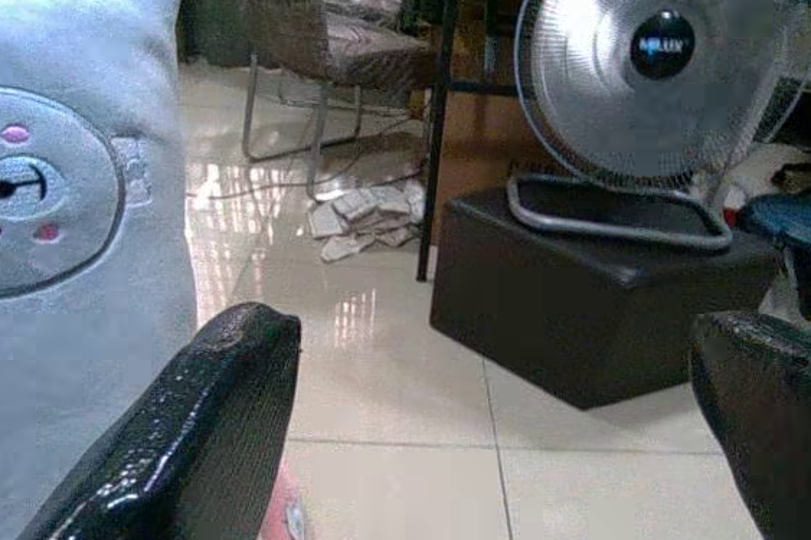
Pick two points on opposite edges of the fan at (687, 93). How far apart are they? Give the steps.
True size ≈ 42.8 cm
Opposite edges: (518, 86), (795, 99)
Size in the image = √((795 − 518)² + (99 − 86)²) = 277 px
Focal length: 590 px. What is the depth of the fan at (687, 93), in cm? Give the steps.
Distance = focal length × true size ÷ size in the image = 590 × 42.8 ÷ 277 = 91.2 cm
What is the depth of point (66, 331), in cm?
24.4
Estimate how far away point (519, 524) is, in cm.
87.9
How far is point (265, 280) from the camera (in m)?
1.297
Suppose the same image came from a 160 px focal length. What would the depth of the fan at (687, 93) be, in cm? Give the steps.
Distance = focal length × true size ÷ size in the image = 160 × 42.8 ÷ 277 = 24.7 cm
